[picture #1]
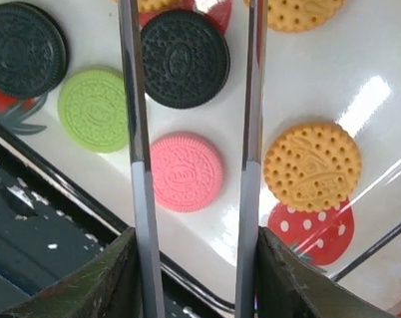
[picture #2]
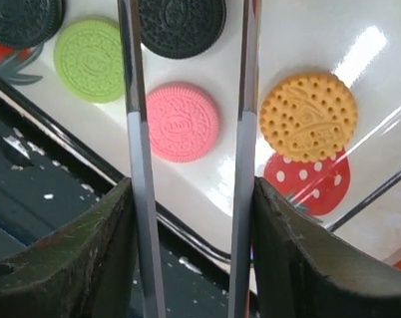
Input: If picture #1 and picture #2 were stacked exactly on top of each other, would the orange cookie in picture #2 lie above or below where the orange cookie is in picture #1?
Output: Above.
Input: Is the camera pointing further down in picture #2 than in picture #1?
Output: Yes.
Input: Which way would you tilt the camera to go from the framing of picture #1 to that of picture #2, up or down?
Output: Down.
